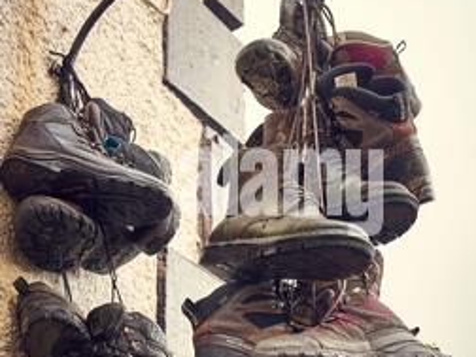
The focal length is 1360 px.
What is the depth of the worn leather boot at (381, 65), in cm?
381.8
